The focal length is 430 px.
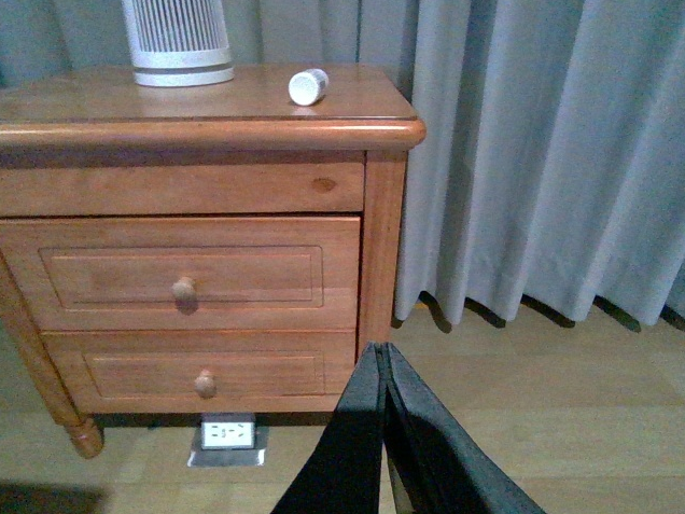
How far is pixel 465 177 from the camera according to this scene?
758 millimetres

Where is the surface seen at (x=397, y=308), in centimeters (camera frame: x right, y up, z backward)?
(11.9, -11.1, -92.1)

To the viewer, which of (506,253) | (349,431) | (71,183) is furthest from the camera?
(506,253)

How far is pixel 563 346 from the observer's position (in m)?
0.887

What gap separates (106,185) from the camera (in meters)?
0.413

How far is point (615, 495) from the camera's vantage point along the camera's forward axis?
0.622 meters

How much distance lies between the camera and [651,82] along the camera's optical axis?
66.4 centimetres

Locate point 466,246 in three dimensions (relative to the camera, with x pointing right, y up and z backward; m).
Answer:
(0.229, 0.020, -0.790)

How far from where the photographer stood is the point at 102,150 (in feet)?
1.268

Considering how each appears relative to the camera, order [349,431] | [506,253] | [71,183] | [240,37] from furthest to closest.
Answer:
1. [506,253]
2. [240,37]
3. [71,183]
4. [349,431]

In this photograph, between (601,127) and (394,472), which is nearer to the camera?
(394,472)

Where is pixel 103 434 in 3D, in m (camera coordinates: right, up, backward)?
(-0.391, -0.291, -0.692)

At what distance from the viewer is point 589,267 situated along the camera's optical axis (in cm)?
84.8

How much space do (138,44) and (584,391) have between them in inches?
35.61

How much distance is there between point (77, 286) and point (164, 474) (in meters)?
0.337

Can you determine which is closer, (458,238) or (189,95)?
(189,95)

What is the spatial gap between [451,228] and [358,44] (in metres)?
0.372

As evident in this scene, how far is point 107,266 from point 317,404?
1.061 feet

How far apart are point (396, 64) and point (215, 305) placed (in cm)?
50.5

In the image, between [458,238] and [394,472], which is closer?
[394,472]

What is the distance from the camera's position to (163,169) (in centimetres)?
40.5

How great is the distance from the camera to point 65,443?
0.679 meters

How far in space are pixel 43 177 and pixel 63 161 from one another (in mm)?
29
